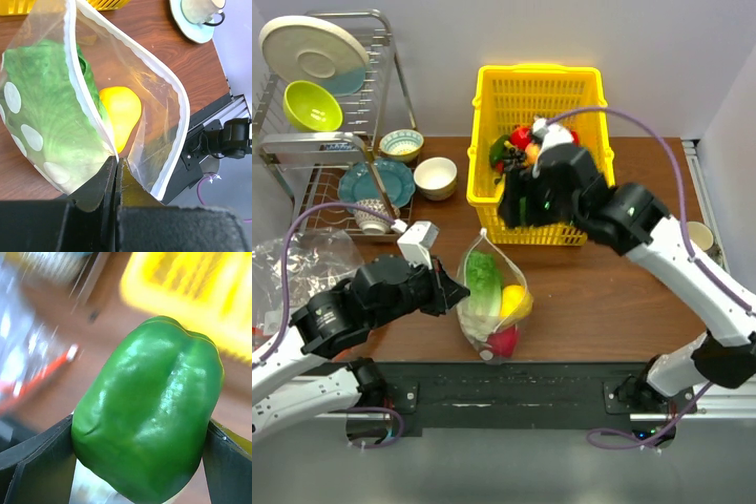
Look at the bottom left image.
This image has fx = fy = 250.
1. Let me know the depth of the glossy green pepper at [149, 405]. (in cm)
The depth is 11.3 cm.
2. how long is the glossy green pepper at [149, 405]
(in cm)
About 8.8 cm.
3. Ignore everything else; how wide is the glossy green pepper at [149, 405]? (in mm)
It's about 62 mm across.
